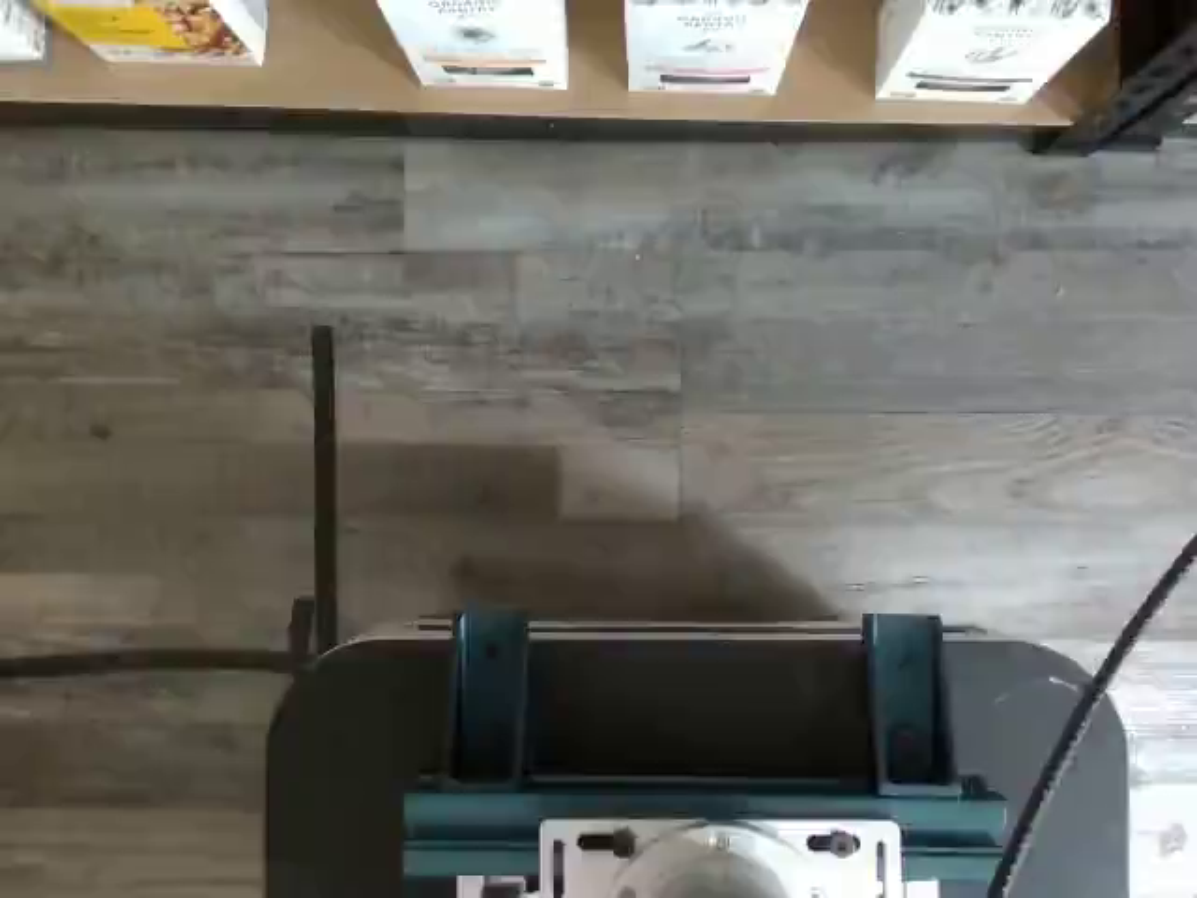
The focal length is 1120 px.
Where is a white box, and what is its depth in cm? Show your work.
Pixel: (687, 45)
Opposite edges: (627, 47), (792, 47)
Span in the image = 792 - 627 = 165 px
Actual span ≈ 11.9 cm
Depth = focal length * actual span / span in the image = 1120 * 11.9 / 165 = 80.8 cm
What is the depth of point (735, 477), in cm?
99.0
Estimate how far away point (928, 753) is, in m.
0.577
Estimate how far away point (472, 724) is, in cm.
58.0
